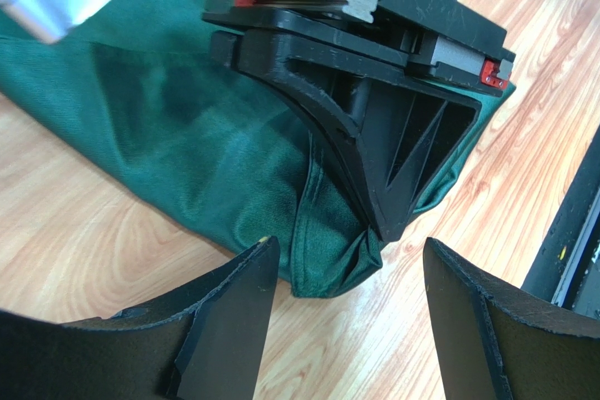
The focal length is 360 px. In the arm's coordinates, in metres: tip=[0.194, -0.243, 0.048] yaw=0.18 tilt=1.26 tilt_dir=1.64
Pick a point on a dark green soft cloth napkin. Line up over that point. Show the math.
Dark green soft cloth napkin: at (173, 121)
Going straight down, the gripper lands at: (327, 265)
Error right in the image ≈ -0.083 m
Error up in the image ≈ 0.065 m
Image right, in the arm's axes = (cos(yaw), sin(yaw)) = (cos(0.18), sin(0.18)) = (0.984, 0.179)
Image up, in the arm's axes = (-sin(yaw), cos(yaw)) = (-0.179, 0.984)
Move = error right × image right + error up × image up = -0.083 × (0.984, 0.179) + 0.065 × (-0.179, 0.984) = (-0.093, 0.049) m
New position = tip + move = (0.194, -0.243) + (-0.093, 0.049) = (0.101, -0.194) m
Distance to move = √((-0.093)² + 0.049²) = 0.105 m
Lined up to begin with (within 0.02 m)? 0.105 ≥ 0.02, so no
